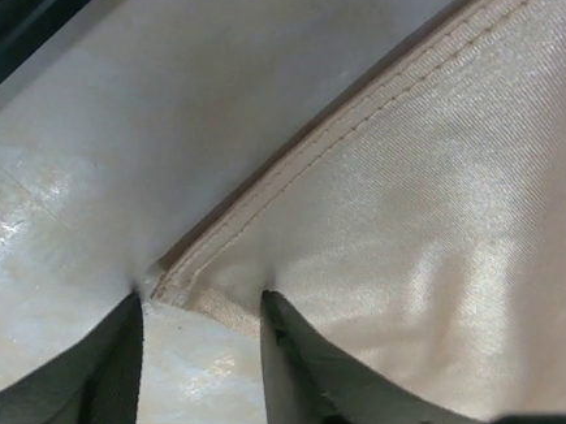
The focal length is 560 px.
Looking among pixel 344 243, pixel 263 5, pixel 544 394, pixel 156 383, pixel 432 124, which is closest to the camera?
pixel 263 5

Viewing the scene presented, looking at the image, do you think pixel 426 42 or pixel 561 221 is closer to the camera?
pixel 426 42

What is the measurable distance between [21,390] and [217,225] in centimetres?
6.0

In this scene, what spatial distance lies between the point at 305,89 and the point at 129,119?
0.110ft

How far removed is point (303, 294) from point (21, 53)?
0.099 meters

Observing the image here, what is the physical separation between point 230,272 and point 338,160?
4.1 centimetres

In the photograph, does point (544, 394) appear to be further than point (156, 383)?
Yes

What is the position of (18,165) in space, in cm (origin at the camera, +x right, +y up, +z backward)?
(-5.4, 1.0, -10.8)

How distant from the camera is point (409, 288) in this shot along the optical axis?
6.08 inches

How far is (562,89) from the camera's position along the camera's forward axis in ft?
0.382

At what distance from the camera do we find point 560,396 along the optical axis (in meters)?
0.214

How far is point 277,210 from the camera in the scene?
0.418 feet

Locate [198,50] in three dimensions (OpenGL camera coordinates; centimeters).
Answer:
(-1.5, 2.8, -9.8)

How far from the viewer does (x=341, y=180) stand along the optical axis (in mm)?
124

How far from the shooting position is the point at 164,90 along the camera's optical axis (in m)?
0.102

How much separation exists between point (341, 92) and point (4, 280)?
9.2 cm

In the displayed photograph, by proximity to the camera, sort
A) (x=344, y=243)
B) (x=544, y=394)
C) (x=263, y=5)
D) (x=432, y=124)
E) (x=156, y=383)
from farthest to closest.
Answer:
(x=544, y=394) → (x=156, y=383) → (x=344, y=243) → (x=432, y=124) → (x=263, y=5)

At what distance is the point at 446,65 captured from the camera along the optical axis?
108 mm

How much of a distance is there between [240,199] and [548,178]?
68 mm

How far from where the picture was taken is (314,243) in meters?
0.137

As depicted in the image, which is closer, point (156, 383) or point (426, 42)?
point (426, 42)

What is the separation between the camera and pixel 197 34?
0.314ft

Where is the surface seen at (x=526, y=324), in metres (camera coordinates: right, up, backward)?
(0.071, -0.033, -0.176)
